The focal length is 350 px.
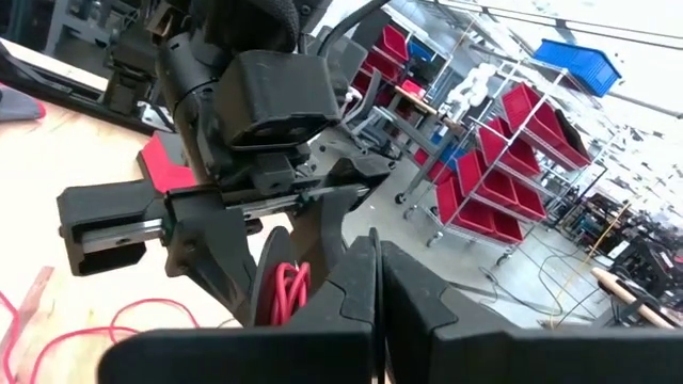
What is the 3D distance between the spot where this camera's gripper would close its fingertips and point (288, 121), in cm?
7.7

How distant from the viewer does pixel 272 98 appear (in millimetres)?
149

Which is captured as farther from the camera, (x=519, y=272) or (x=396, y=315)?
(x=519, y=272)

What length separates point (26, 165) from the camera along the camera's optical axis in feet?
1.27

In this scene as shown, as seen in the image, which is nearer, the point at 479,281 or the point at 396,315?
the point at 396,315

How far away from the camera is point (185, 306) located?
1.123 feet

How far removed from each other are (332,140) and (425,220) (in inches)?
51.76

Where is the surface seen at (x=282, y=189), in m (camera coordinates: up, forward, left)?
(0.003, 0.195, 0.034)

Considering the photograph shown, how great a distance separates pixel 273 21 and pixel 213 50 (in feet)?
0.15

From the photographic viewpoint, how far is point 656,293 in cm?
191.2

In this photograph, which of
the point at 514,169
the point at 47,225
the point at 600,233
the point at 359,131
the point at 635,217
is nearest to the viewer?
the point at 47,225

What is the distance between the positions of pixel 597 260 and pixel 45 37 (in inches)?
235.53

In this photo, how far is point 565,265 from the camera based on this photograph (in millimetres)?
4739

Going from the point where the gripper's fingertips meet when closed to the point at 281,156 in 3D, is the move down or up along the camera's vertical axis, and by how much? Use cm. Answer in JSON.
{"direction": "up", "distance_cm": 3.9}

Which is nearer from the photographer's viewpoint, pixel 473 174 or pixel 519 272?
pixel 473 174

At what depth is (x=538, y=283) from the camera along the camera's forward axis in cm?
379.7

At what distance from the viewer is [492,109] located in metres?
3.09

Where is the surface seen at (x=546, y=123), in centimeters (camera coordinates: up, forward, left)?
(59.2, 286.6, -170.4)

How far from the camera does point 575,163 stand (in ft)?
10.25

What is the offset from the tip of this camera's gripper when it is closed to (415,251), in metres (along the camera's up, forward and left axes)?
(-0.444, 2.679, -0.575)

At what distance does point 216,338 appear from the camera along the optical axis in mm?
34

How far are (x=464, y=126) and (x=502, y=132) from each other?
1.525 ft

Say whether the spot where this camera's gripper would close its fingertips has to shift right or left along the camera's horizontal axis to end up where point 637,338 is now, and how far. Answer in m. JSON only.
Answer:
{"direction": "right", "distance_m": 0.020}

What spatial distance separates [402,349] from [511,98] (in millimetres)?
3218

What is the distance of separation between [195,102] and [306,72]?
7.2 cm

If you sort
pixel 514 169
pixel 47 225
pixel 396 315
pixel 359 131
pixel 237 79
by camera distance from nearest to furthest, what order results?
pixel 396 315, pixel 237 79, pixel 47 225, pixel 514 169, pixel 359 131

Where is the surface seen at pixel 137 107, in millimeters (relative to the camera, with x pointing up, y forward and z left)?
(145, 572, 344)
